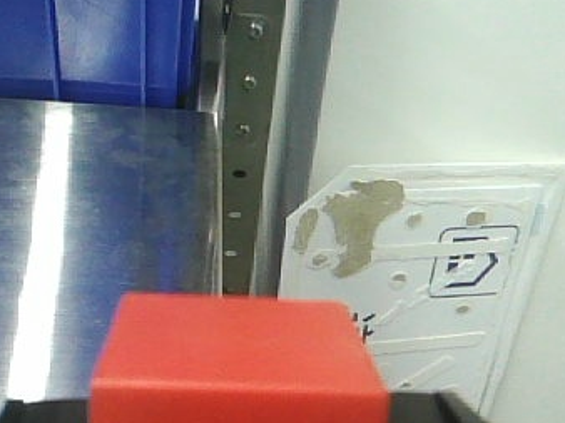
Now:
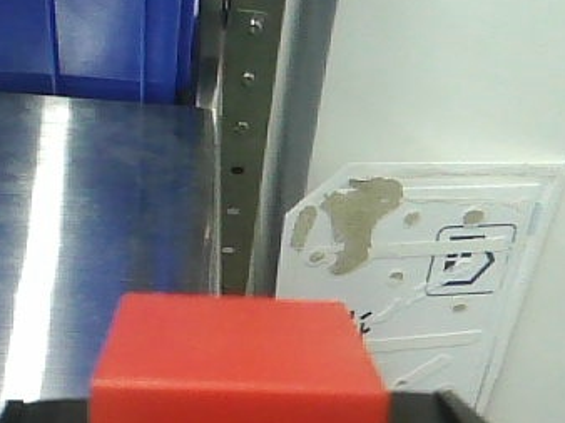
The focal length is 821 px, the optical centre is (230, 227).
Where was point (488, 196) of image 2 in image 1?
[491, 197]
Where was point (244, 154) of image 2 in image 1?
[246, 158]
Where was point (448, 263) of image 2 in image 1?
[451, 264]
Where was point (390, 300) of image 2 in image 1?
[393, 302]
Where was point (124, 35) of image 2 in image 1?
[125, 40]
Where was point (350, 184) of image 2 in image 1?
[352, 187]
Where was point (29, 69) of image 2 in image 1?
[31, 75]
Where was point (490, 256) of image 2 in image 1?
[493, 257]
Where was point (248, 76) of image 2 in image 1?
[249, 79]
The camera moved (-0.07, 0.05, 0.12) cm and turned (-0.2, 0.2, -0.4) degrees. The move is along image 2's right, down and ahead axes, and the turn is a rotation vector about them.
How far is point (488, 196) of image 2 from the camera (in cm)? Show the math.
Match in image 1: (491, 197)
Lens distortion: small
Without the rotation = (491, 197) rotated by (0.2, -0.2, 0.4) degrees = (488, 196)
Shift in x = 488 - 488 = 0 px, too small to triangulate
Estimated depth ≈ 90.8 cm
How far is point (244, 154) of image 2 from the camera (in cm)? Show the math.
Match in image 1: (246, 158)
Lens distortion: small
Without the rotation = (246, 158) rotated by (0.2, -0.2, 0.4) degrees = (244, 155)
Shift in y = 155 - 154 = 1 px, too small to triangulate
Estimated depth ≈ 78.7 cm
